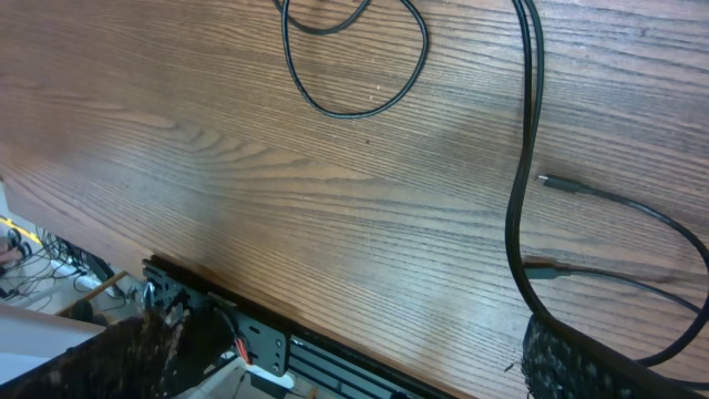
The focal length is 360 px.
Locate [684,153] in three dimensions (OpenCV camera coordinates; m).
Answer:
(0.218, -0.029, 0.233)

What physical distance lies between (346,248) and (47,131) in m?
0.520

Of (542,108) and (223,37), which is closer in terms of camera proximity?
(542,108)

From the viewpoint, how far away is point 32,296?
96.79 inches

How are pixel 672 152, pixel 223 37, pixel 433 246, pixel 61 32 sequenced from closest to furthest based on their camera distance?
pixel 672 152 < pixel 433 246 < pixel 223 37 < pixel 61 32

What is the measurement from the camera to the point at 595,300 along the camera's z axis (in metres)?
0.282

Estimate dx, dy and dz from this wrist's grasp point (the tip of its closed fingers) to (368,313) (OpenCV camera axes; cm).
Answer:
(1.8, 8.7, 28.8)

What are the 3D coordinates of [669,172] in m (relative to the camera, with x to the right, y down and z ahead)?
(0.214, -0.017, 0.239)

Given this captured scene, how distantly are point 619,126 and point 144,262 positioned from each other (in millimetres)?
560

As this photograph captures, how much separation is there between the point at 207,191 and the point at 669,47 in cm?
43.5

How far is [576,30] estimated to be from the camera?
238 mm

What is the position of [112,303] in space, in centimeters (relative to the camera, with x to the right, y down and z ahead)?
(-152.1, 66.7, 226.5)

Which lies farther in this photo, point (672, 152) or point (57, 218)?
point (57, 218)

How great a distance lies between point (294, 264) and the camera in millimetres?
407

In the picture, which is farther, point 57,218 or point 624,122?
point 57,218

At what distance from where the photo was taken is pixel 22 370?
0.258m

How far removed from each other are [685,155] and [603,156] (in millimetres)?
45

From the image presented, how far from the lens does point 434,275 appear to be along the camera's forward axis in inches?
13.25

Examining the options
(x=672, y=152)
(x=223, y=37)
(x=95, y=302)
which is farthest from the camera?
(x=95, y=302)

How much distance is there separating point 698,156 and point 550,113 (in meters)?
0.092

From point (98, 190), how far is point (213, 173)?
0.245m

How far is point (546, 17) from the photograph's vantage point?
243mm

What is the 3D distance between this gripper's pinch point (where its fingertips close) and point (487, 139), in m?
0.230

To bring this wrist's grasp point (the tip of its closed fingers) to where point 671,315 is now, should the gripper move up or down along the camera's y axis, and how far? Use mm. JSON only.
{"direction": "down", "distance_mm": 52}

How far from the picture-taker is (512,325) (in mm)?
318

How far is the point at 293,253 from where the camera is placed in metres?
0.403

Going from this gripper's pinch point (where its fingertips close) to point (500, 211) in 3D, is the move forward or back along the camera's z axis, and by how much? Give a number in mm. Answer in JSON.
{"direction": "forward", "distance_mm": 200}
